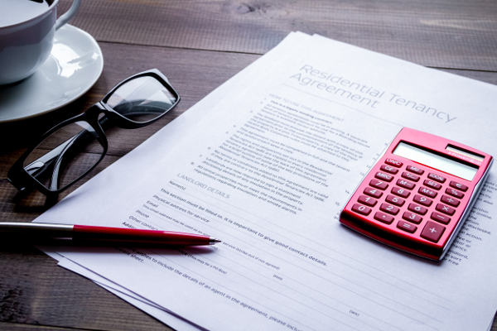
the surface at x=258, y=274 / the eyeglasses at x=89, y=133 distance: 16.5 centimetres
the eyeglass frame at x=95, y=123 depth: 50.4 centimetres
depth reading for the eyeglass lens at x=65, y=155: 49.6 centimetres
depth at the eyeglasses at x=89, y=133: 50.4 centimetres
the calculator keypad at x=411, y=199 z distance from camera: 45.9 centimetres
greater camera distance (the surface at x=485, y=142, the surface at x=258, y=274): the surface at x=485, y=142
